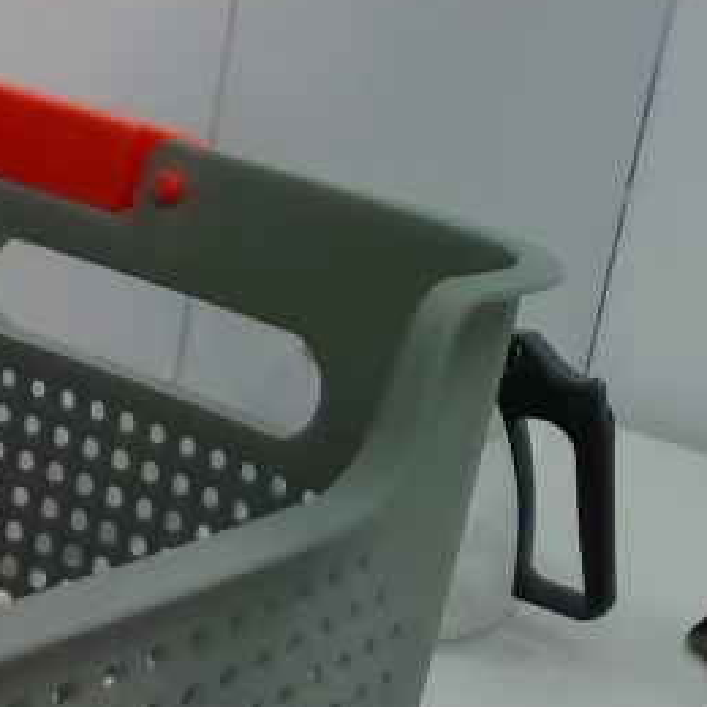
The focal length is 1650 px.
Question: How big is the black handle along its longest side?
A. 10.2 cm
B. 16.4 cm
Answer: A

